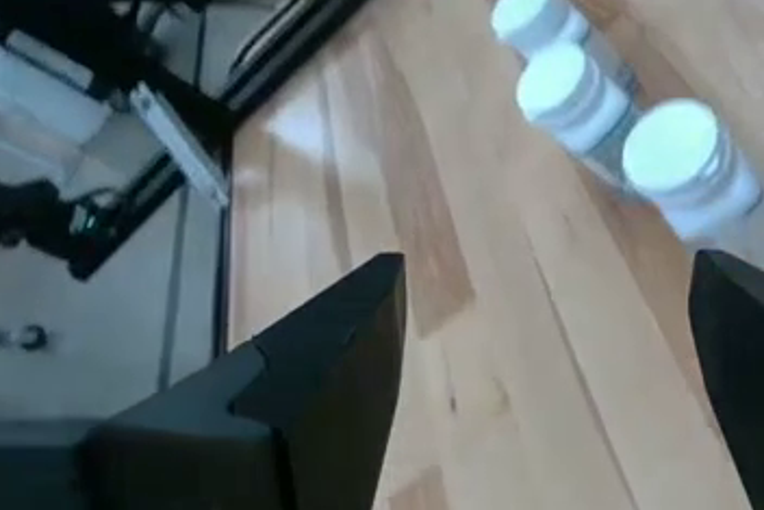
If a text caption were centered exactly between the chunky white bottle at (x=686, y=170) and the small white-capped bottle at (x=537, y=20), on which side of the caption would the small white-capped bottle at (x=537, y=20) be: left or right?
1: left 2: right
1
Suppose the picture is spun 180°: on which side of the chunky white bottle at (x=686, y=170) does the small white-capped bottle at (x=537, y=20) land, left or right?
1: left 2: right
2
Which of the chunky white bottle at (x=686, y=170) or the small white-capped bottle at (x=537, y=20) would a ball rolled straight from the camera at constant speed take longer to hit, if aimed at each in turn?
1: the small white-capped bottle 2: the chunky white bottle
1
